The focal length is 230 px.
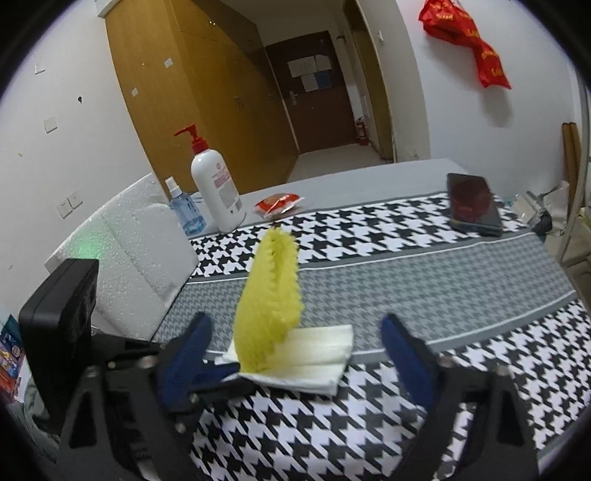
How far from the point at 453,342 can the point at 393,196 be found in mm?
246

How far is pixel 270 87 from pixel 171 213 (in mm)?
3192

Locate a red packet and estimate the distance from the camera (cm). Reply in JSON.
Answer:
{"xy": [279, 204], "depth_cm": 35.7}

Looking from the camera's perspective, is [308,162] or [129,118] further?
[308,162]

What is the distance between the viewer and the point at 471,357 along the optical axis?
119 millimetres

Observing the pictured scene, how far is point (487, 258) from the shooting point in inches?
7.03

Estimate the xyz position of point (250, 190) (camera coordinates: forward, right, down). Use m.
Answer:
(1.719, -0.361, -0.482)

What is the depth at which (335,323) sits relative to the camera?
7.43 inches

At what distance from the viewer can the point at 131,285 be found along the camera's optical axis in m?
0.211

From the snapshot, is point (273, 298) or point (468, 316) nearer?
point (273, 298)

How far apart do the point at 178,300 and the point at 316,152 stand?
142.93 inches

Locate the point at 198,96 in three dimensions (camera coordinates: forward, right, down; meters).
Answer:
(1.082, -0.616, -0.976)

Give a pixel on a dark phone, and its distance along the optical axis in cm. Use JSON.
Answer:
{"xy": [473, 207], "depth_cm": 22.8}

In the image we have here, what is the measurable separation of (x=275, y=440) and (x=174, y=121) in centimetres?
162.2

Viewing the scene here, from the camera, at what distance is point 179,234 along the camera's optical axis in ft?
0.975

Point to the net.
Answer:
[270,307]

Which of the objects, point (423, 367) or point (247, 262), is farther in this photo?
point (247, 262)

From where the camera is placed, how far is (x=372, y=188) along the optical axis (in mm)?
359

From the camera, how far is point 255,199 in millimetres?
463

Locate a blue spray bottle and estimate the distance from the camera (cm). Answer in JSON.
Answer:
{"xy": [185, 211], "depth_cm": 41.0}

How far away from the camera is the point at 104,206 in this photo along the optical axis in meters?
0.182

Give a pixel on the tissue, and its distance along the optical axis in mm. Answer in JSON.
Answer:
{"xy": [314, 355], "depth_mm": 157}

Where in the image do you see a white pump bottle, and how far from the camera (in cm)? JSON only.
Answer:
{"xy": [218, 192], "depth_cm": 34.5}
